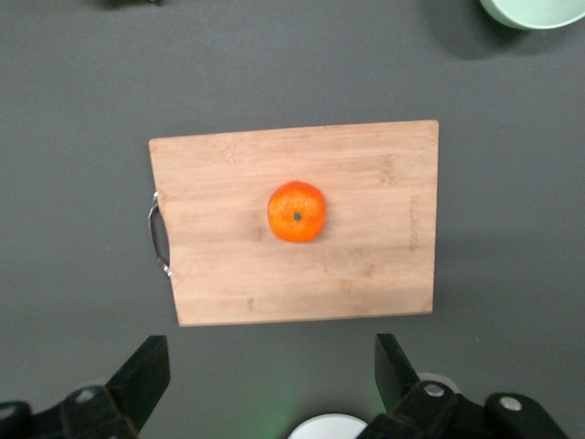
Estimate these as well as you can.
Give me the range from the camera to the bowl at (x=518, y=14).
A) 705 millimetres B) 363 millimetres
B

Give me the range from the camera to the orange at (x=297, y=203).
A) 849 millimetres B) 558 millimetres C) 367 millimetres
C

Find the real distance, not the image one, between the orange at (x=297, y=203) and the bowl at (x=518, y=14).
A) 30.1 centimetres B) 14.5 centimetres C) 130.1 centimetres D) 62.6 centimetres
A

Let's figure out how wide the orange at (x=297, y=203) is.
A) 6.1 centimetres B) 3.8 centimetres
A

